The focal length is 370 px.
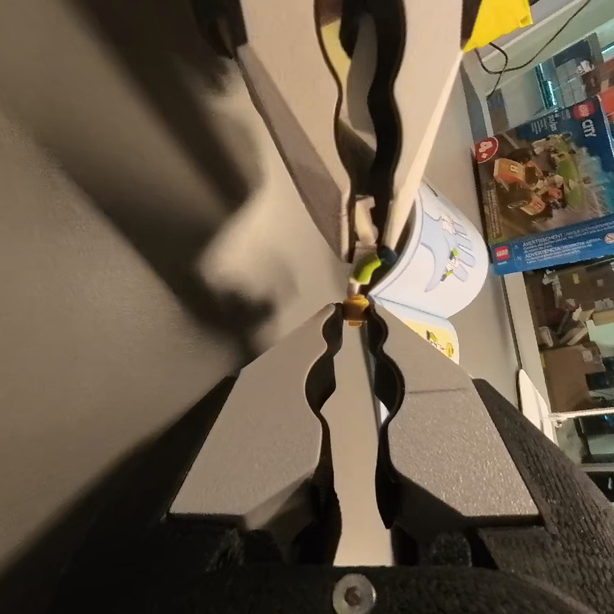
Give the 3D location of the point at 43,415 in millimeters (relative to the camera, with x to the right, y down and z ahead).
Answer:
(-56, 25, 88)

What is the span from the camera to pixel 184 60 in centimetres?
15.0

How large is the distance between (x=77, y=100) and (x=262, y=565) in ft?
0.410

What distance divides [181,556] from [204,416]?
32 millimetres

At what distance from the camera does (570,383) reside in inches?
90.80

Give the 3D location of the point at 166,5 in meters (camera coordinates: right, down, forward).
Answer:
(-0.047, -0.106, 0.151)

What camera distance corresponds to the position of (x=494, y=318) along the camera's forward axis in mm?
395

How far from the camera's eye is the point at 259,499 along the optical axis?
65 millimetres

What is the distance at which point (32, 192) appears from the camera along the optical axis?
0.331ft

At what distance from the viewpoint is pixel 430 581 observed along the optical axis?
0.046 metres

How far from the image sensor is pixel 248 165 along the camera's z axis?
0.160 m

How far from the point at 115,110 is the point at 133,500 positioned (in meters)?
0.109

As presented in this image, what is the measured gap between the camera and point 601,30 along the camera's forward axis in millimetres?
3200

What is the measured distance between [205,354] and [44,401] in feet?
0.135

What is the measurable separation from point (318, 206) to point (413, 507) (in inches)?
3.56

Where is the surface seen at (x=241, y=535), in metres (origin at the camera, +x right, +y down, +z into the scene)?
(-0.011, 0.039, 0.061)

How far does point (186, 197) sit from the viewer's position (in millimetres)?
133
